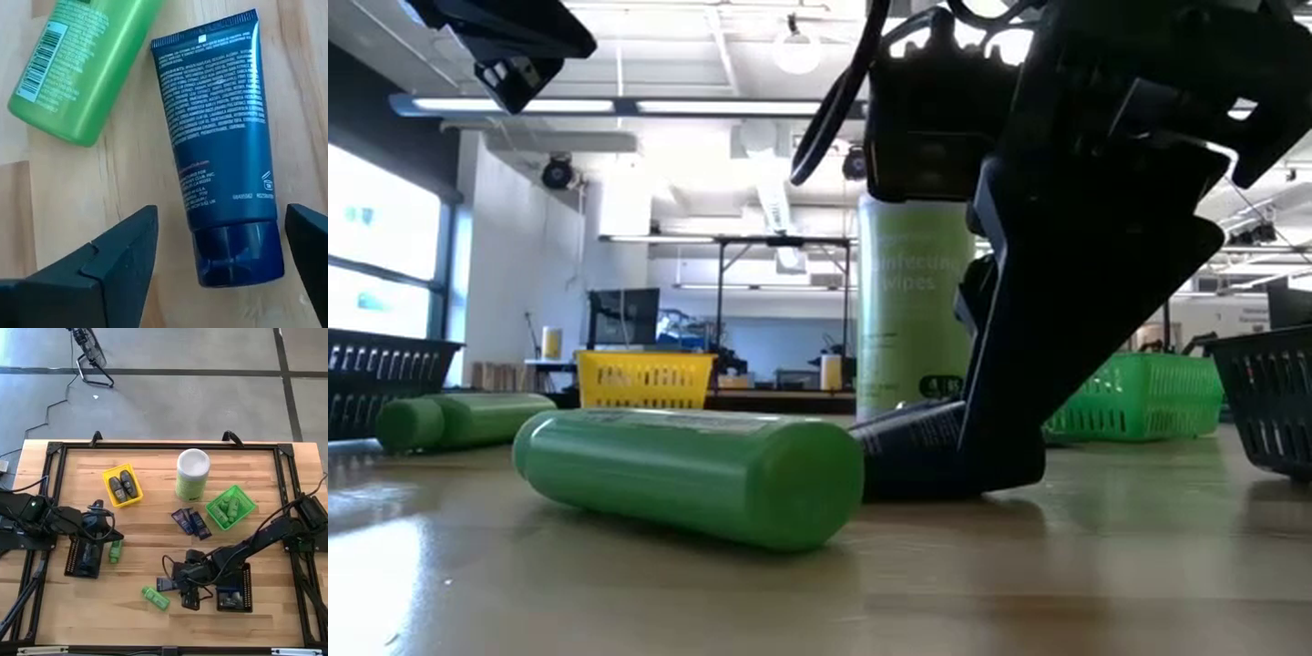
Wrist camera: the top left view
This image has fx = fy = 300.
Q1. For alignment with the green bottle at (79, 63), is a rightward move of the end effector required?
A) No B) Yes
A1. A

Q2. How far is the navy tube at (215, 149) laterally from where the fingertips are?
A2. 0.5 centimetres to the left

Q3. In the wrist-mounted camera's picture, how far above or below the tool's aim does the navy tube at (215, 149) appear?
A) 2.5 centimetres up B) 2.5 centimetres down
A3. A

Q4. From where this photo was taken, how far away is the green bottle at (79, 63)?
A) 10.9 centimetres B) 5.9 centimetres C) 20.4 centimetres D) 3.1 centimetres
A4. A

